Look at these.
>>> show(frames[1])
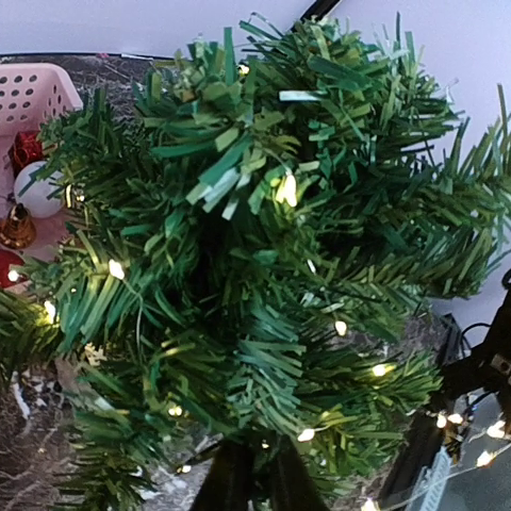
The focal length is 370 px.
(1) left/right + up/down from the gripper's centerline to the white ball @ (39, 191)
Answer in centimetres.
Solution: 17.2 cm left; 3.0 cm up
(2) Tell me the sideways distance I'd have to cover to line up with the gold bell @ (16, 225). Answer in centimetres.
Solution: 18.8 cm left
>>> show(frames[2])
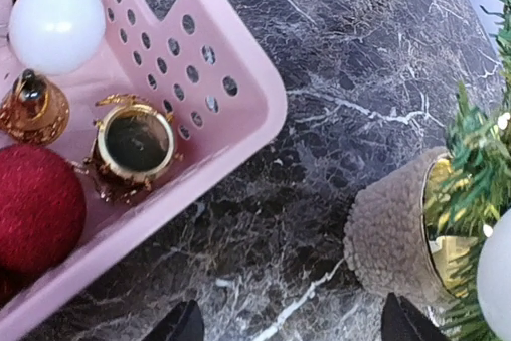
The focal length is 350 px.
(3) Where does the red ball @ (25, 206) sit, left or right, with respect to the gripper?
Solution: left
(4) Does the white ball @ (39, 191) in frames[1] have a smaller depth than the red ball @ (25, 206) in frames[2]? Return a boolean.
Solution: false
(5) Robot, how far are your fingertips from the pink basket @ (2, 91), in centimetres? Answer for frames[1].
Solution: 34.3 cm
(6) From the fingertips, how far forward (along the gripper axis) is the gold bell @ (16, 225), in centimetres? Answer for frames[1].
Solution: 17.4 cm
